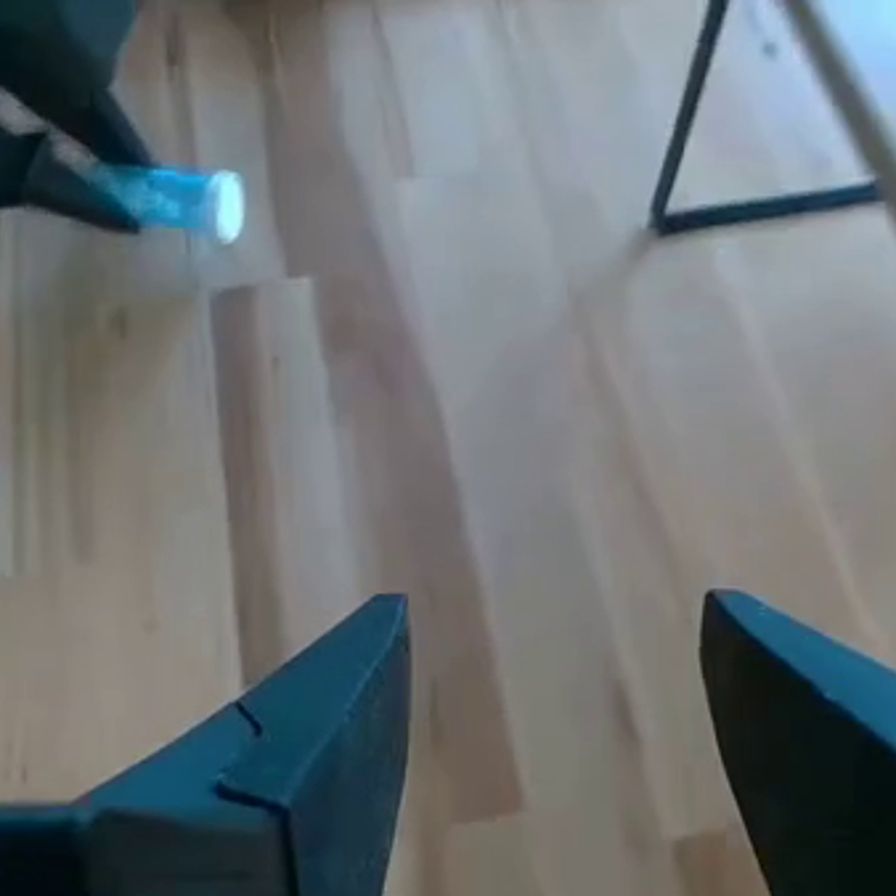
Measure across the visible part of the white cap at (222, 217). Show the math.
True span ≈ 2.9 cm
Edges: (222, 173), (222, 242)
Span in the image = 242 − 173 = 69 px
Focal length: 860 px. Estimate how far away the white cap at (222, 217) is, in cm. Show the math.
Distance from the camera = focal length × true span ÷ span in the image = 860 × 2.9 ÷ 69 = 36.1 cm
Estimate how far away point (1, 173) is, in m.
0.27
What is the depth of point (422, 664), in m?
0.30
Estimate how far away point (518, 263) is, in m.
0.38
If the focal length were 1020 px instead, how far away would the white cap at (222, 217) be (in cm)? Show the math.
Distance from the camera = focal length × true span ÷ span in the image = 1020 × 2.9 ÷ 69 = 42.9 cm
